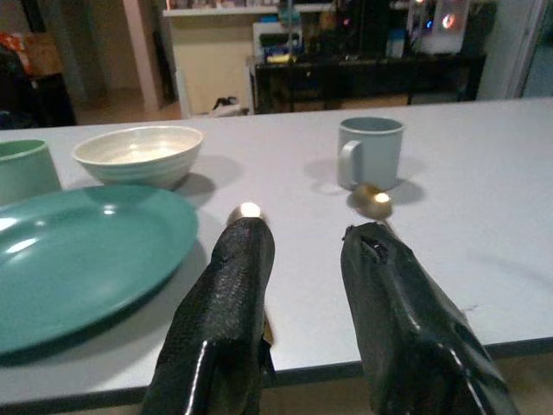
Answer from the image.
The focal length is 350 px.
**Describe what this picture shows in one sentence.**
A gripper with two black fingers reaches over a white table that holds a green plate, a pale bowl, a green cup, a grey mug and some gold-coloured cutlery, with a cluttered room behind.

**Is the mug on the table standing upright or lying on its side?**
The mug is standing upright.

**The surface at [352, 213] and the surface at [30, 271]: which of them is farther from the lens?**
The surface at [352, 213].

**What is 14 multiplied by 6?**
14 multiplied by 6 is 84.

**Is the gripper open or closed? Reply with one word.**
Open

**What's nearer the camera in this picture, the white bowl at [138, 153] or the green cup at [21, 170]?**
Should be the green cup.

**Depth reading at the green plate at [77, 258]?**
The green plate at [77, 258] sits about 0.314 meters away.

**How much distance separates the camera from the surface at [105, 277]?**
0.288 meters from the camera.

